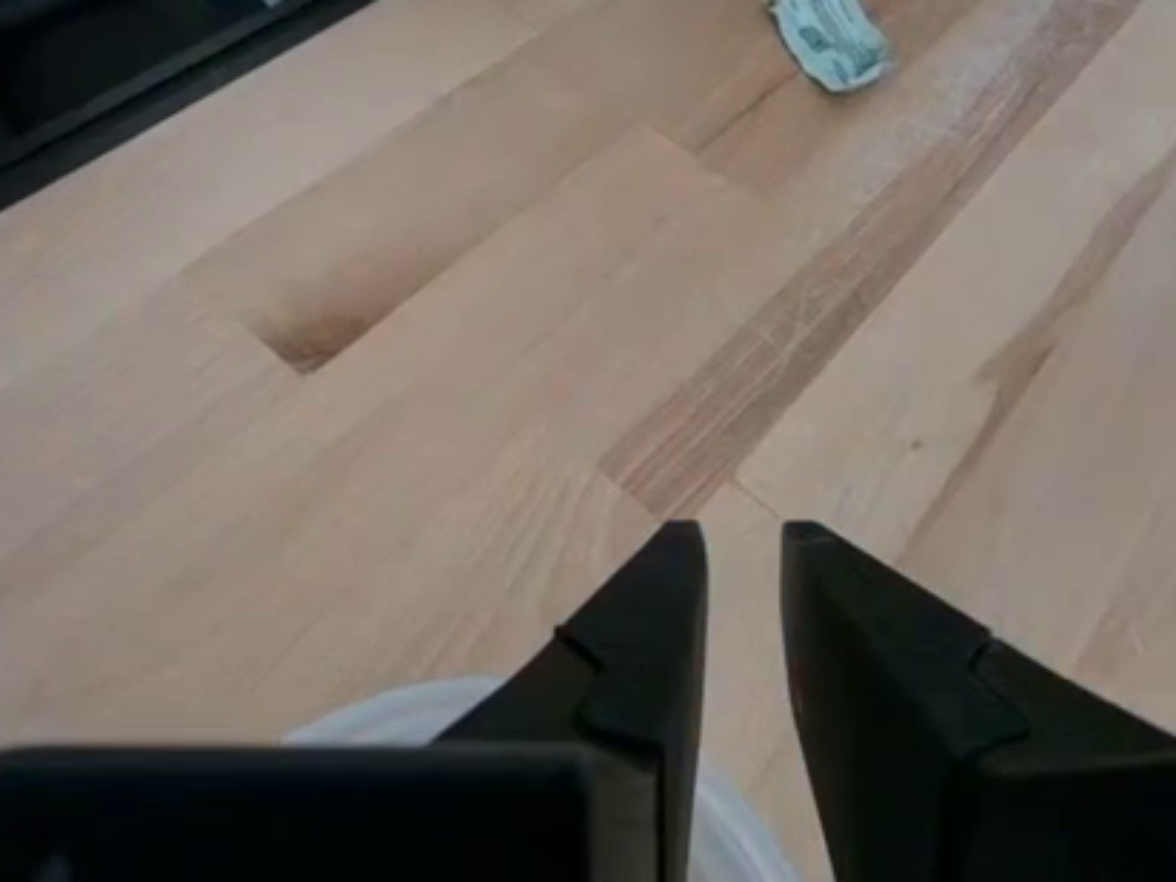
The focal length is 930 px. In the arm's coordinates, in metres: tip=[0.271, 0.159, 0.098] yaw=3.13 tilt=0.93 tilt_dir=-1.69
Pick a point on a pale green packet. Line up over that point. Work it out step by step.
Pale green packet: at (834, 41)
Where the gripper would land: (627, 745)
Offset right in the picture ≈ 0.064 m
Offset up in the picture ≈ 0.226 m
Picture right, in the arm's axes = (cos(yaw), sin(yaw)) = (cos(3.13), sin(3.13)) = (-1.000, 0.012)
Picture up, in the arm's axes = (-sin(yaw), cos(yaw)) = (-0.012, -1.000)
Move = offset right × picture right + offset up × picture up = 0.064 × (-1.000, 0.012) + 0.226 × (-0.012, -1.000) = (-0.067, -0.225) m
Target = tip + move = (0.271, 0.159) + (-0.067, -0.225) = (0.204, -0.066) m
Length of the move = √((-0.067)² + (-0.225)²) = 0.235 m
Lined up to begin with (within 0.02 m)? 0.235 ≥ 0.02, so no
